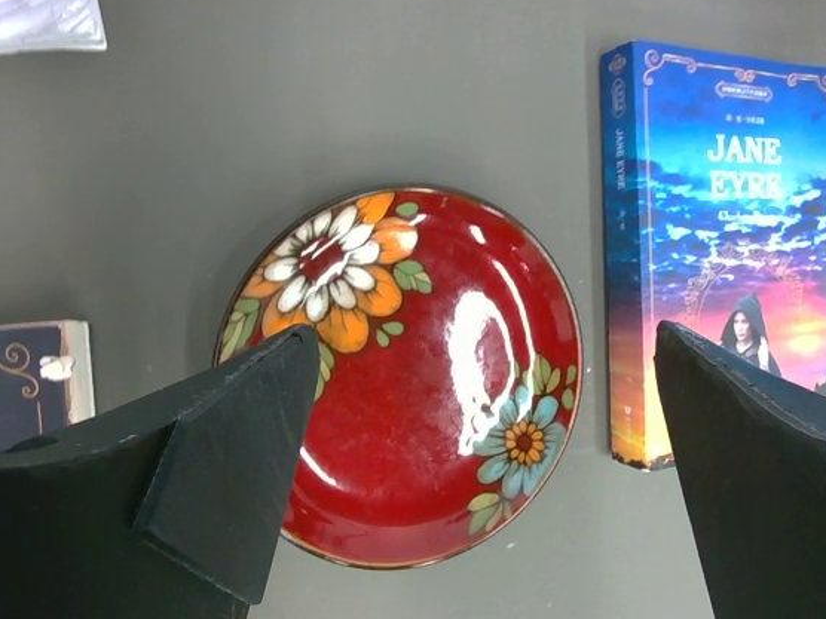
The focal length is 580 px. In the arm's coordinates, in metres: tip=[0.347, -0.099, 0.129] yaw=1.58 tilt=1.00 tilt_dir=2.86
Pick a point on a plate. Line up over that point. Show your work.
Plate: pixel (437, 303)
Going straight down, the gripper lands at: (381, 324)
Error right in the picture ≈ 0.025 m
Error up in the picture ≈ 0.010 m
Picture right, in the arm's axes = (cos(yaw), sin(yaw)) = (cos(1.58), sin(1.58)) = (-0.009, 1.000)
Picture up, in the arm's axes = (-sin(yaw), cos(yaw)) = (-1.000, -0.009)
Move = error right × picture right + error up × picture up = 0.025 × (-0.009, 1.000) + 0.010 × (-1.000, -0.009) = (-0.010, 0.025) m
New position = tip + move = (0.347, -0.099) + (-0.010, 0.025) = (0.337, -0.074) m
Length of the move = √((-0.010)² + 0.025²) = 0.027 m
Lined up before moving (within 0.02 m)? 0.027 ≥ 0.02, so no
